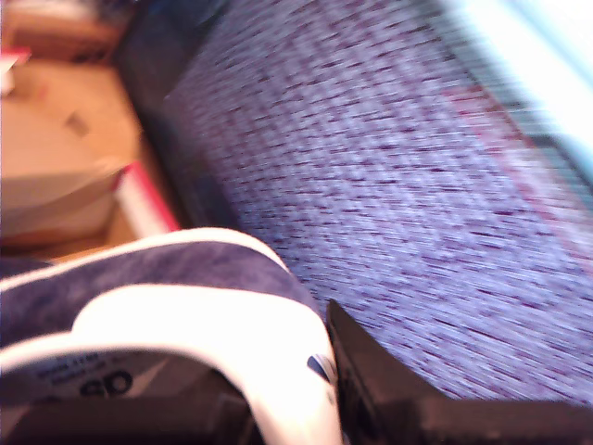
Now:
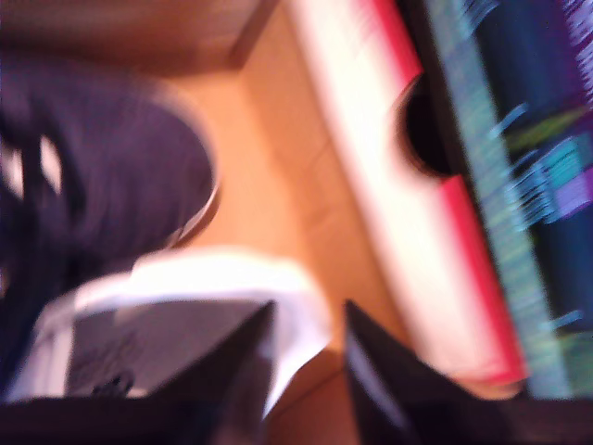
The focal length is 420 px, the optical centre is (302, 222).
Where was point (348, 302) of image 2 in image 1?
on the gripper
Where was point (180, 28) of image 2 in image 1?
[60, 229]
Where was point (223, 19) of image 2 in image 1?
[88, 220]
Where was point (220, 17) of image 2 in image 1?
[86, 219]
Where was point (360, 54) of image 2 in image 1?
[155, 230]
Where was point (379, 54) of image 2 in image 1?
[162, 229]
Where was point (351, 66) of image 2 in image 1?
[153, 236]
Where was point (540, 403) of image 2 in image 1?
on the gripper
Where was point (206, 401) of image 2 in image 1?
on the gripper
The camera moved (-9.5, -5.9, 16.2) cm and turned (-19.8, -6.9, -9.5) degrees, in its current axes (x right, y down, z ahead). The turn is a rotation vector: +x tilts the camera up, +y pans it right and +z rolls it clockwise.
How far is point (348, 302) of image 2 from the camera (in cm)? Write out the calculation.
In image 1: it moves with the camera, so can't triangulate
Estimated depth ≈ 13.0 cm
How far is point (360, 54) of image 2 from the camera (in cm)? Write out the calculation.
In image 1: (155, 230)
Lens distortion: small
Without the rotation = (155, 230) rotated by (19.8, 6.9, 9.5) degrees = (216, 61)
Parallax in x = 216 − 360 = -144 px
Pixels from centre = 216 − 302 = -86 px
Depth = (focal length × move right − pixels from centre × move ahead) / parallax = (420 × (-9.5) − (-86) × 16.2) / (-144) = (-3990 − (-1393.2)) / (-144) = -2596.8 / (-144) = 18.0 cm
